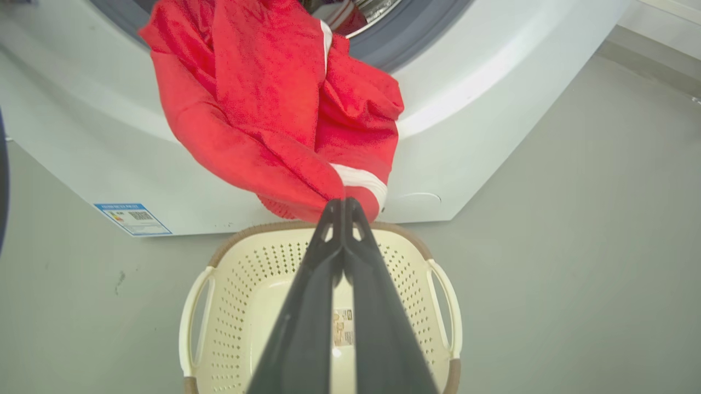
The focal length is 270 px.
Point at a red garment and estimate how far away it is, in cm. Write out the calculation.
Position in the image: (273, 109)
Endpoints: (150, 18), (389, 174)
Size in the image = √((389 − 150)² + (174 − 18)²) = 285 px
Physical size ≈ 22.3 cm
Distance = focal length × physical size / size in the image = 270 × 22.3 / 285 = 21.1 cm
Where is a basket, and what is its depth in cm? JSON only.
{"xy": [240, 257], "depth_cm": 39.4}
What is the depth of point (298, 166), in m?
0.15
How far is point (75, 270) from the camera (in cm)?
47.1
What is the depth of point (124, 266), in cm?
48.2
